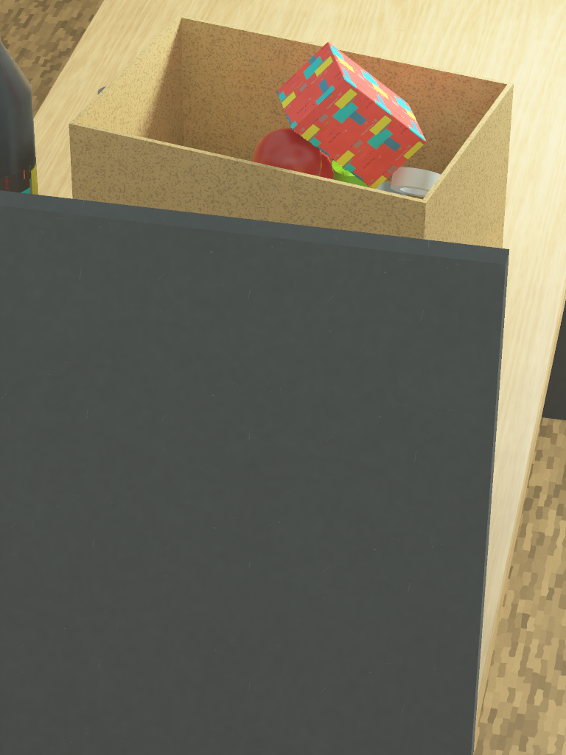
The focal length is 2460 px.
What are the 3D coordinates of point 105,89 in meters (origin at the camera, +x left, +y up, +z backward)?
(0.181, 0.294, -2.512)

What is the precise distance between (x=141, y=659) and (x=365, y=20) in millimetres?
1380

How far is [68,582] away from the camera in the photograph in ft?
6.266

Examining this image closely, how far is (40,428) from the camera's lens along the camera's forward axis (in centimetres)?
182.8

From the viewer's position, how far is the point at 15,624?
76.63 inches

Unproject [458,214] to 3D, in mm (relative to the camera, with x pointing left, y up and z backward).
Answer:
(-175, 163, -2451)

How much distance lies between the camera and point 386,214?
92.90 inches

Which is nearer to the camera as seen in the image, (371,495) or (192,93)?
(371,495)

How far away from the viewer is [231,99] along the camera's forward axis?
8.780ft

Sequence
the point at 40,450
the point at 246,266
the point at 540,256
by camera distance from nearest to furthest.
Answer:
the point at 246,266, the point at 40,450, the point at 540,256

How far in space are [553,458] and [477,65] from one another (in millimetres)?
1017

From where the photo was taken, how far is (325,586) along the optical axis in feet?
6.096

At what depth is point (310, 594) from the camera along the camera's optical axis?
6.121 ft

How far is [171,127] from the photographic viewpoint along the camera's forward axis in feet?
8.826

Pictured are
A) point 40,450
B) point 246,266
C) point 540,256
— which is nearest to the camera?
point 246,266

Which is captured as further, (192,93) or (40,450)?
(192,93)

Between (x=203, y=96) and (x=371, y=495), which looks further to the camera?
(x=203, y=96)

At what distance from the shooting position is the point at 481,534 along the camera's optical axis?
1799 mm

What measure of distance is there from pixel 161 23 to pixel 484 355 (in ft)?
4.909

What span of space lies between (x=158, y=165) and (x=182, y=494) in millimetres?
673

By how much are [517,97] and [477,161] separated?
20.17 inches

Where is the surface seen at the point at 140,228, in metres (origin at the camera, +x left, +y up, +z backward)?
(0.099, 0.104, -1.707)

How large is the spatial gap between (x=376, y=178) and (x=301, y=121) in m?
0.114
